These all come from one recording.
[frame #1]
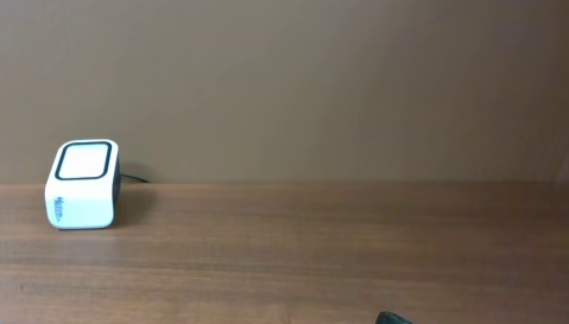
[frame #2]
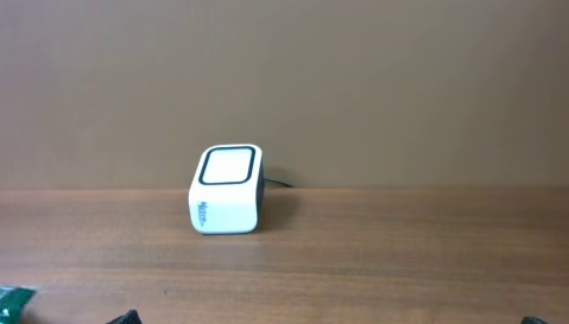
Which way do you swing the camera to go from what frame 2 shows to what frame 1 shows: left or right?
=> Right.
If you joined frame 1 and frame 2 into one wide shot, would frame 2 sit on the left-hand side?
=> Yes.
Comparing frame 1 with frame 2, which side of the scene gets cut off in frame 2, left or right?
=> Right.
